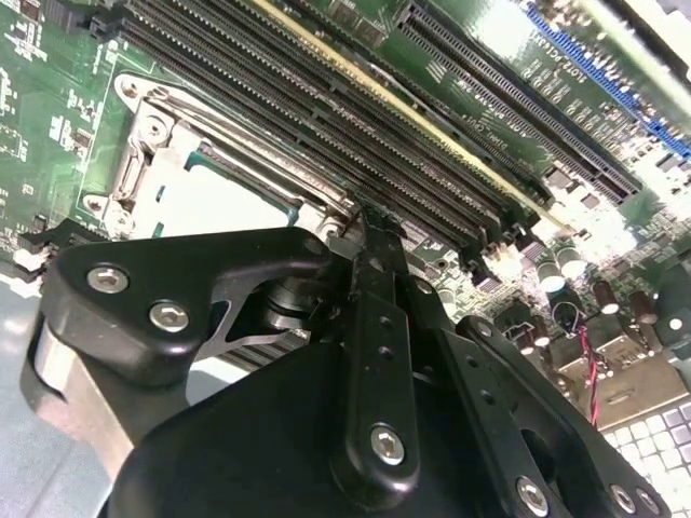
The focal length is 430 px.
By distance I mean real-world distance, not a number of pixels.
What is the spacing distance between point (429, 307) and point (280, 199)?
69 mm

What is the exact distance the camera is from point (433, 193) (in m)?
0.15

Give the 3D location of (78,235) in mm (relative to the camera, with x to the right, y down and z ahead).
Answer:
(-108, -9, 173)

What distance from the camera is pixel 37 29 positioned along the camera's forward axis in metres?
0.13

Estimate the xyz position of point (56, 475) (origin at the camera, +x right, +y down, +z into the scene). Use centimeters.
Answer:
(-11.0, 8.4, 16.3)

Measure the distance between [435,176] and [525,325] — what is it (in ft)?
0.24

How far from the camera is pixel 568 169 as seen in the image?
0.447 ft

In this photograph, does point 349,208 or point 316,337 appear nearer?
point 316,337

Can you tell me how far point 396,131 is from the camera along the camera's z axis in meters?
0.13

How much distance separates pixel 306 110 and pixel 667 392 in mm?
161

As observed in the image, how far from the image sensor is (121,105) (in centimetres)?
14.1

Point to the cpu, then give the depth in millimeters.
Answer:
[220, 199], 152 millimeters

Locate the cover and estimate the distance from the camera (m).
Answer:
(147, 136), 0.140 m

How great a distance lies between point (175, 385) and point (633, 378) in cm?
17.3

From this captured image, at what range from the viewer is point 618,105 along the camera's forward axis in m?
0.12

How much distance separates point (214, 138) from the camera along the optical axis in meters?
0.14

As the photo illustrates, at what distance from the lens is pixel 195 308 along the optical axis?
2.92 inches

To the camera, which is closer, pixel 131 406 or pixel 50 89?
pixel 131 406
